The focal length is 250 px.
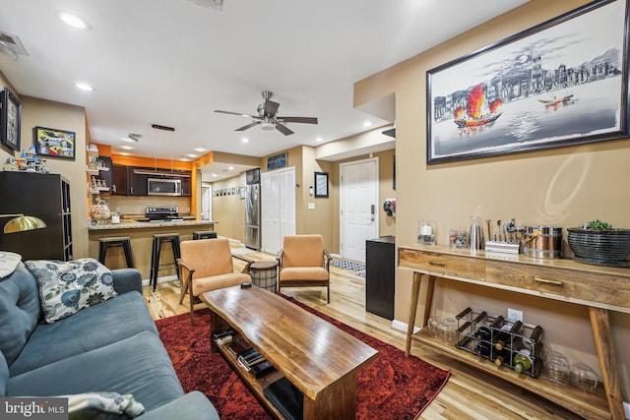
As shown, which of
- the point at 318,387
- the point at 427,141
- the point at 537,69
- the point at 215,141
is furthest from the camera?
the point at 215,141

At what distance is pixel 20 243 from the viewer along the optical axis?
2.32 m

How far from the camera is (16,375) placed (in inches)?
48.8

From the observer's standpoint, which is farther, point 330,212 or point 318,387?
point 330,212

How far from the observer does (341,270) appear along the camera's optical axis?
4.93 metres

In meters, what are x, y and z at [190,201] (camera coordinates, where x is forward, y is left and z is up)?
(7.63, 3.74, 0.27)

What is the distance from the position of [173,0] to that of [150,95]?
71.9 inches

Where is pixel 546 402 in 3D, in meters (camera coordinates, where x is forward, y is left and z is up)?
(1.61, -1.47, -1.22)

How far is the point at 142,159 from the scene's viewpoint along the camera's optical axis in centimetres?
700

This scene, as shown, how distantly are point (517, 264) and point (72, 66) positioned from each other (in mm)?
4114

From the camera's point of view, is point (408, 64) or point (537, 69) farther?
point (408, 64)

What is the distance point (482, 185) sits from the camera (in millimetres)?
2016

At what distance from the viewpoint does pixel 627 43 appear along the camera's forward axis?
1.45 metres

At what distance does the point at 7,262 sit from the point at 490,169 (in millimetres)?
3387

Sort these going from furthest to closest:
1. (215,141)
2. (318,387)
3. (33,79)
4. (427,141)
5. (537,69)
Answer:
(215,141)
(33,79)
(427,141)
(537,69)
(318,387)

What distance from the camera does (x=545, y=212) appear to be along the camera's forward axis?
1.74m

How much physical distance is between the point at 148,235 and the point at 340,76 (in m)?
3.75

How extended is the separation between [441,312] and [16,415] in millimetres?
2492

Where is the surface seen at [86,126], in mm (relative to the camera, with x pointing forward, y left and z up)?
(3936, 3546, 1297)

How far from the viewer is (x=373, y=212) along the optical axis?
17.3ft

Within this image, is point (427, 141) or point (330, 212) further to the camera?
point (330, 212)

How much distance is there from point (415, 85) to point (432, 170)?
0.83 m

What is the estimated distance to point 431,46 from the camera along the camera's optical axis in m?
2.25
